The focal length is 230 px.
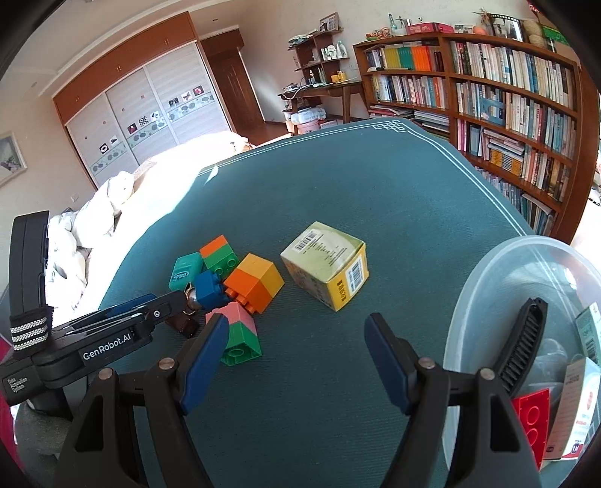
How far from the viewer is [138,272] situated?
11.75 inches

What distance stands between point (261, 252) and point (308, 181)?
5.62 inches

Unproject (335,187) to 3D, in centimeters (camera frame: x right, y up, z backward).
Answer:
(5.3, 9.2, -29.2)

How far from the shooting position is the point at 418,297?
16.0 centimetres

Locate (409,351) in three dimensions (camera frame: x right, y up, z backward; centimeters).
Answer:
(4.4, -3.7, -7.7)

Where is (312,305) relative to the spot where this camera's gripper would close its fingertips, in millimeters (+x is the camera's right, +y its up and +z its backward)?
(13, -4, -58)

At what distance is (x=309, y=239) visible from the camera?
0.18 metres

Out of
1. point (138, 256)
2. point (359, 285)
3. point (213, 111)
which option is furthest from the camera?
point (213, 111)

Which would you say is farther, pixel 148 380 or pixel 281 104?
pixel 281 104

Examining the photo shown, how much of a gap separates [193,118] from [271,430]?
3.46m

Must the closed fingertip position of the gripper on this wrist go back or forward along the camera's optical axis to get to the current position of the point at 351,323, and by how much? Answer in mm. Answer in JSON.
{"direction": "forward", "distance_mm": 37}

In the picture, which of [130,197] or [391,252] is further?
[130,197]

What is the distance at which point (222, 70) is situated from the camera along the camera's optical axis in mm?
3375

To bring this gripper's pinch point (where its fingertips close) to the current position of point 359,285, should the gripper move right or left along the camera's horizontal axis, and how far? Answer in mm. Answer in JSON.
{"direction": "right", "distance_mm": 50}

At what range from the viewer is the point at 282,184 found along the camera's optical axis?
339 mm

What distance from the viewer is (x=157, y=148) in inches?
100.19

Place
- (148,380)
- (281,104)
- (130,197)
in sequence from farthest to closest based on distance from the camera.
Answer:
1. (281,104)
2. (130,197)
3. (148,380)

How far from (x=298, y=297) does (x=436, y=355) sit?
12.2 centimetres

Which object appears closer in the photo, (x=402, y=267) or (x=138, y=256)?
(x=402, y=267)

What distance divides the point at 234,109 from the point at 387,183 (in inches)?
190.98

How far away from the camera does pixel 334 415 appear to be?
0.407 ft

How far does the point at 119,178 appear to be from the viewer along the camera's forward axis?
2.546ft

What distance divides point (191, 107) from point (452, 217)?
3.41 metres

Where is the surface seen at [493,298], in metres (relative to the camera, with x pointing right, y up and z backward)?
(0.147, -0.031, -0.124)

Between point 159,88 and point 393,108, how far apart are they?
2.89 metres

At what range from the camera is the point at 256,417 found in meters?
0.13

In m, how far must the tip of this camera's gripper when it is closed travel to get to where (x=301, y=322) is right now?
0.05
